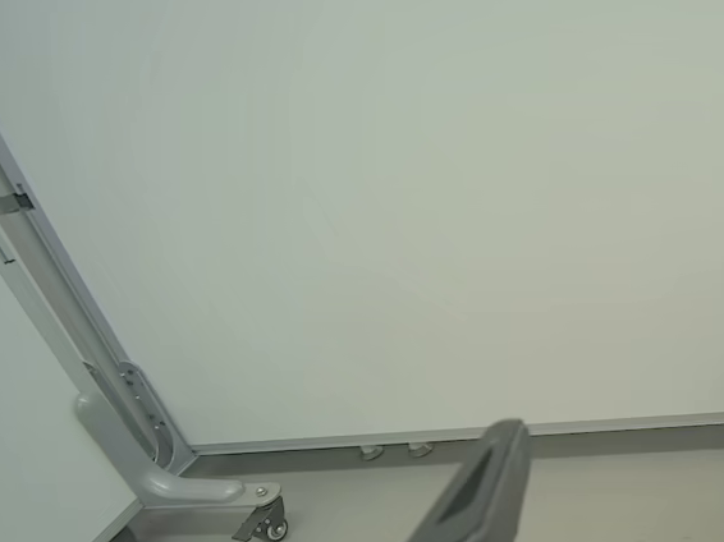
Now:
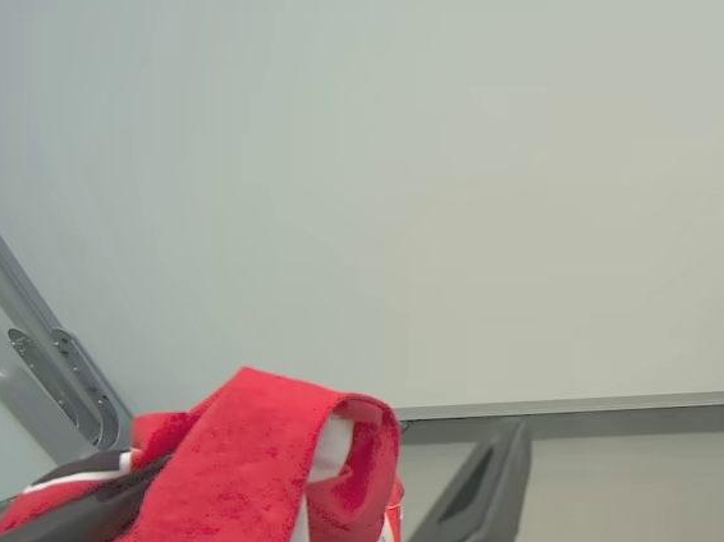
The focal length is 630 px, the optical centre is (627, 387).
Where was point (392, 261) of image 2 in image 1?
[428, 302]
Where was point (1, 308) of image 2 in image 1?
[74, 343]
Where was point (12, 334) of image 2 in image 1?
[85, 366]
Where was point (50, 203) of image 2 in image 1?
[131, 252]
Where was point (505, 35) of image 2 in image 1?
[532, 121]
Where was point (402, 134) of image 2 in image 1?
[443, 198]
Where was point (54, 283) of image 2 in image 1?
[126, 321]
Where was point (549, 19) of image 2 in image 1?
[568, 109]
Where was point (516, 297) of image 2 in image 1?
[534, 332]
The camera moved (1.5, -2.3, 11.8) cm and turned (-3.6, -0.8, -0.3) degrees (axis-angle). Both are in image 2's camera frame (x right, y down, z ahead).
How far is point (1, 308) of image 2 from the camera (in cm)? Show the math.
In image 1: (74, 343)
Lens distortion: too large to triangulate
Estimated depth ≈ 74.0 cm
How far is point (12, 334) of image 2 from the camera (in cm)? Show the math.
In image 1: (85, 366)
Lens distortion: too large to triangulate
Estimated depth ≈ 73.1 cm
